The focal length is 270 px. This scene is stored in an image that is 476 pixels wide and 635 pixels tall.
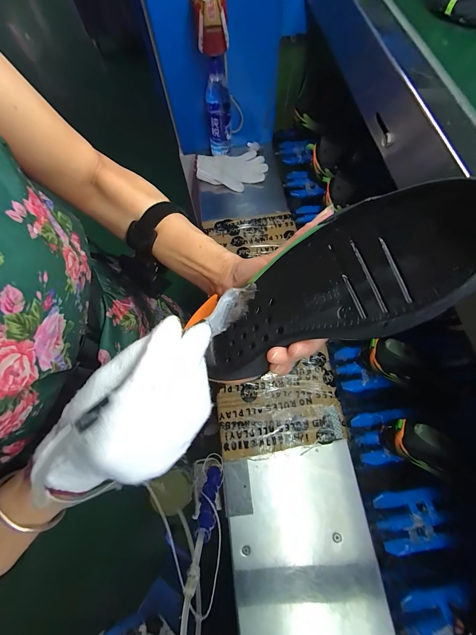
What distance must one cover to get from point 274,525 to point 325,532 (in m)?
0.09

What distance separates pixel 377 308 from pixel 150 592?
100.7cm

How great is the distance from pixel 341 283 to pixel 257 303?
0.242ft

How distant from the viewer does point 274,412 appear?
533mm

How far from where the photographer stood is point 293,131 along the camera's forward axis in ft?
2.81

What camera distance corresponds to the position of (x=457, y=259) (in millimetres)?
142

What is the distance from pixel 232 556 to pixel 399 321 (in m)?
0.50

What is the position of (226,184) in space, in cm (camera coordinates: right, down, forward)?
(-3.2, -37.3, 76.0)

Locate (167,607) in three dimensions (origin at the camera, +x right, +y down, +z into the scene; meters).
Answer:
(-0.182, 0.750, 0.701)

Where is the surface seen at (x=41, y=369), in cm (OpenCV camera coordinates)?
(-14.4, 3.8, 19.8)

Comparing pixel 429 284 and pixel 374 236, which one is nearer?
pixel 429 284

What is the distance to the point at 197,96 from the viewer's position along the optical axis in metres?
0.70

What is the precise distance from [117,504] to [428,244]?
3.393 feet

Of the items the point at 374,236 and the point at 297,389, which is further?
the point at 297,389

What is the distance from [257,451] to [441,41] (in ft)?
2.15

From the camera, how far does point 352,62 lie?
1.366ft

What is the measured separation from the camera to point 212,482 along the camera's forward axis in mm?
449

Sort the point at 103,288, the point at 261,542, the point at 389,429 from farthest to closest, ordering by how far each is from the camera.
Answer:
the point at 389,429 → the point at 261,542 → the point at 103,288

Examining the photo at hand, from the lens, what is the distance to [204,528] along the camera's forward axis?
35.9cm

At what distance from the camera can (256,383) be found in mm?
554

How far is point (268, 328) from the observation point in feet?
0.76

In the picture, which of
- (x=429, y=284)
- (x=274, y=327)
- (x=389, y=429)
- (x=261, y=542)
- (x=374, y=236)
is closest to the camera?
(x=429, y=284)
